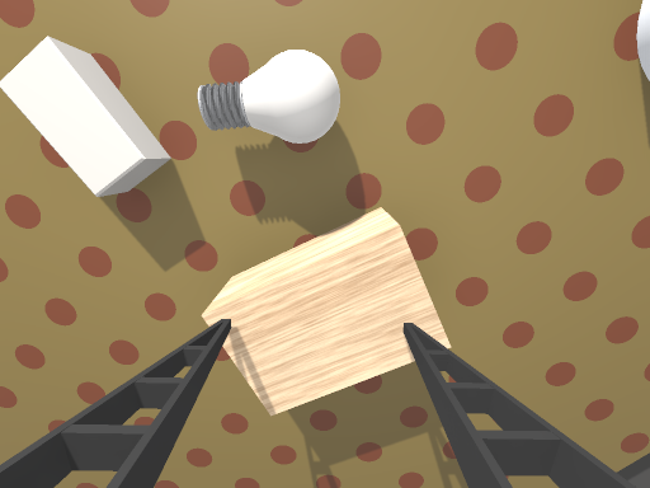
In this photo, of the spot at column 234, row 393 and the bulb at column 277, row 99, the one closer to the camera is the bulb at column 277, row 99.
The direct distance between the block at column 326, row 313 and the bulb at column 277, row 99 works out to 8.1 centimetres.
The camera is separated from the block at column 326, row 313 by 11.5 centimetres.
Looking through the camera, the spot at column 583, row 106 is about 12.6 centimetres away.
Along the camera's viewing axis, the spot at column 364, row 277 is 11.0 centimetres out.
